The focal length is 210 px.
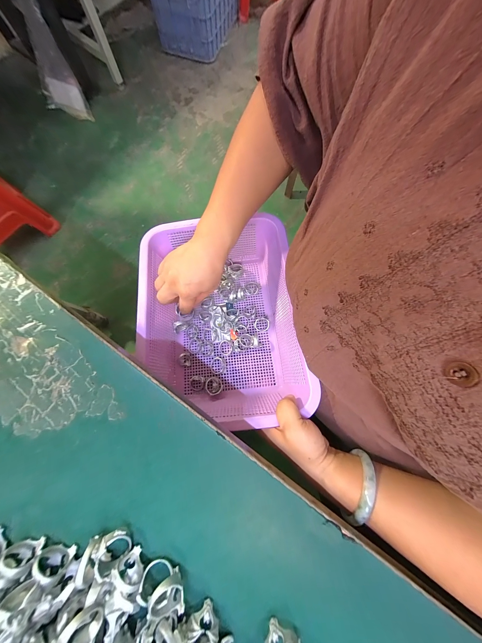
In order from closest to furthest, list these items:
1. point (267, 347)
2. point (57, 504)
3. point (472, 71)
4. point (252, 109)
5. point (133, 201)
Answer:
1. point (472, 71)
2. point (57, 504)
3. point (252, 109)
4. point (267, 347)
5. point (133, 201)

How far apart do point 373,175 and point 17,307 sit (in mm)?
314

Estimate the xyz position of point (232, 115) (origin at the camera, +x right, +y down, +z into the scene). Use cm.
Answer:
(-4.4, -111.7, 113.2)

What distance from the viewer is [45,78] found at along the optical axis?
3.190 ft

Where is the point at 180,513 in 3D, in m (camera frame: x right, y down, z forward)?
(-0.050, 0.159, 0.172)

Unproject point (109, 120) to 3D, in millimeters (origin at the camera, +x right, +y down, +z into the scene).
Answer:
(-677, -1034, 1072)

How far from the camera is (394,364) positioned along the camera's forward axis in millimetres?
131

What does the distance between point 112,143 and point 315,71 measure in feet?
4.417

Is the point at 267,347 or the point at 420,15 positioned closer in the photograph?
the point at 420,15

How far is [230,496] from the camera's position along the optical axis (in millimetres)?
180

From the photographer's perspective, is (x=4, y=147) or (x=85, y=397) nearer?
(x=85, y=397)

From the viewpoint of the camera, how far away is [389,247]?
11.6 cm

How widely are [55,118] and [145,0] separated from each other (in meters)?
0.903

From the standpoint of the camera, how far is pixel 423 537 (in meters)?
0.173

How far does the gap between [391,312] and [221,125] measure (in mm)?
1442

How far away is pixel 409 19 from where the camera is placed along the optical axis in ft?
0.321

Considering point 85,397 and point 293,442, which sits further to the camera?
point 293,442

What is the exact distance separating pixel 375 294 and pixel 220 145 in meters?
1.350

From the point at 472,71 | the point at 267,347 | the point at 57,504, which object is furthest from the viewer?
the point at 267,347

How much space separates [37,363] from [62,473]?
9.9 cm

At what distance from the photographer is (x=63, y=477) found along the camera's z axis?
178mm

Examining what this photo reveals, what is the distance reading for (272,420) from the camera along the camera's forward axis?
0.784 ft

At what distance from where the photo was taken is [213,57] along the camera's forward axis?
1.207 m
